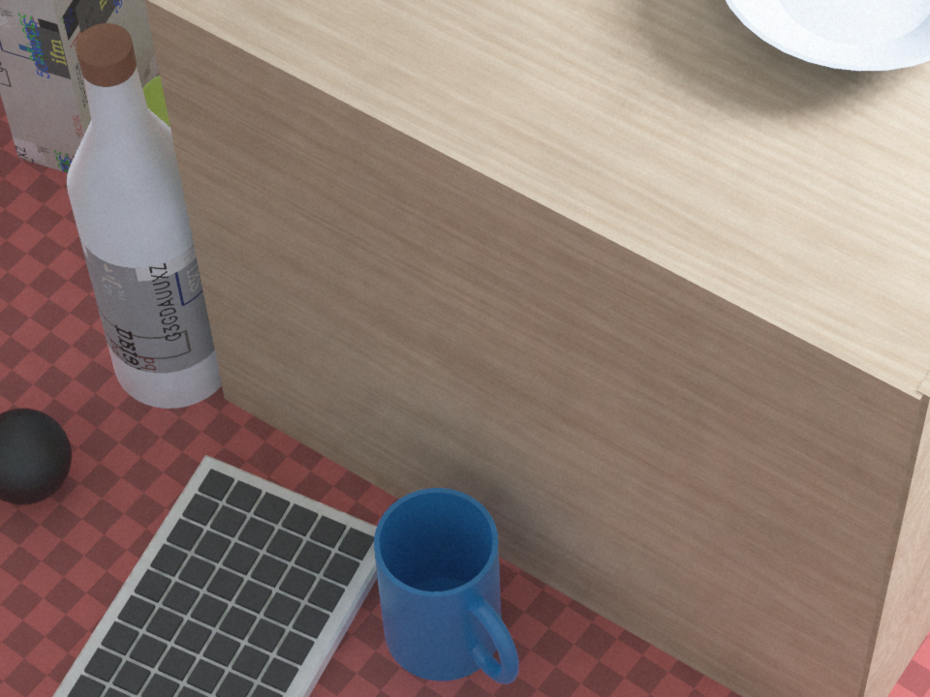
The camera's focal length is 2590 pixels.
camera-to-mug at (442,560) distance: 4.9ft.
camera-to-surface at (231,529) distance: 5.0ft.
camera-to-ball at (32,456) distance: 5.0ft.
camera-to-bottle at (139,233) distance: 4.8ft.
camera-to-surface at (592,276) distance: 4.1ft.
camera-to-surface at (666,478) distance: 4.4ft.
camera depth of the surface at (711,447): 4.2ft.
the surface at (705,80) distance from viewpoint: 4.1ft.
